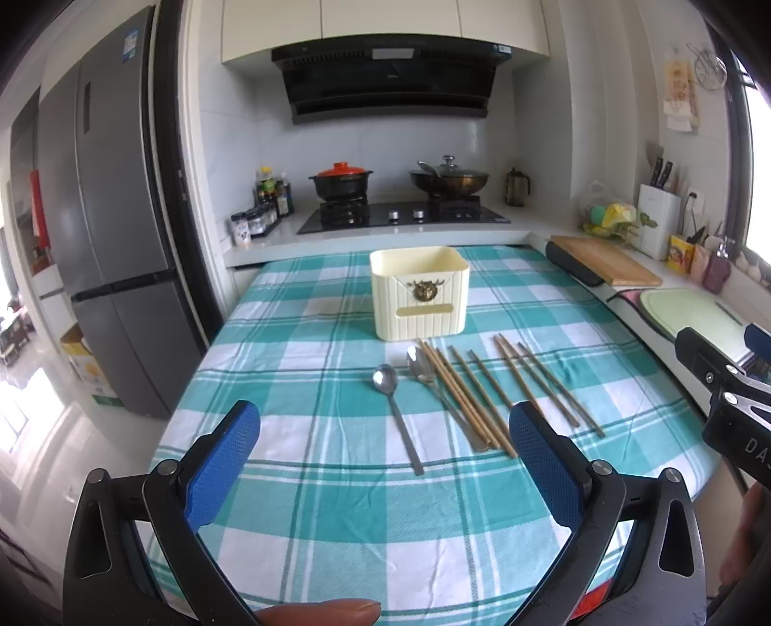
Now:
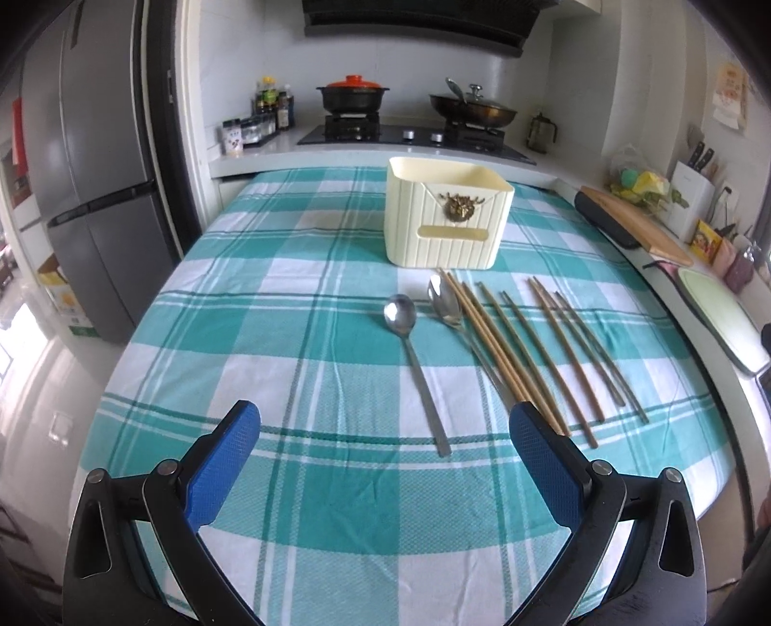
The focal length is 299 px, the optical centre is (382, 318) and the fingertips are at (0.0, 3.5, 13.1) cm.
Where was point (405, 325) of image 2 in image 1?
[389, 387]
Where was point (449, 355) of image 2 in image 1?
[424, 405]
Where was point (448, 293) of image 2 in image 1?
[422, 359]
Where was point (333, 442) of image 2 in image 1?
[339, 470]
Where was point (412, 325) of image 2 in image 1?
[395, 386]
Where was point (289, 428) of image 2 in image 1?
[308, 463]
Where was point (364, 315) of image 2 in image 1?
[359, 382]
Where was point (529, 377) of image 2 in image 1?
[488, 415]
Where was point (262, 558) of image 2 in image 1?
[289, 550]
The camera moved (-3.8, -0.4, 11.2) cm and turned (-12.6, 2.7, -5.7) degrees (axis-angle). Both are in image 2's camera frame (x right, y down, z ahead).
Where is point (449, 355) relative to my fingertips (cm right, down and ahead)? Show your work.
Same point in image 1: (424, 405)
Lens distortion: small
With the camera's turn undone = (424, 405) rotated by (12.6, -2.7, 5.7) degrees = (403, 340)
Shift in x = 403 - 449 = -46 px
Pixels from centre = 403 - 382 = 21 px
Depth = (focal length * move right - pixels from centre * move ahead) / shift = (299 * (-3.8) - 21 * 11.2) / (-46) = (-1136.2 - 235.2) / (-46) = -1371.4 / (-46) = 29.8 cm
Right of the camera: about 6.9 cm
Down from the camera: about 3.8 cm
From the fingertips = (right, down, depth) - fingertips = (6.9, 3.8, 29.8) - (0.0, 3.5, 13.1) = (6.9, 0.3, 16.7) cm
Would the fingertips close on that exact spot? no
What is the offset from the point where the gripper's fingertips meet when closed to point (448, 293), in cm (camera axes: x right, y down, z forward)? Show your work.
Same point in image 1: (422, 359)
Lens distortion: small
With the camera's turn undone = (422, 359) rotated by (12.6, -2.7, 5.7) degrees = (407, 296)
Shift in x = 407 - 448 = -41 px
Pixels from centre = 407 - 382 = 25 px
Depth = (focal length * move right - pixels from centre * move ahead) / shift = (299 * (-3.8) - 25 * 11.2) / (-41) = (-1136.2 - 280) / (-41) = -1416.2 / (-41) = 34.5 cm
Right of the camera: about 7.8 cm
Down from the camera: about -3.0 cm
From the fingertips = (right, down, depth) - fingertips = (7.8, -3.0, 34.5) - (0.0, 3.5, 13.1) = (7.8, -6.5, 21.4) cm
Would the fingertips close on that exact spot? no
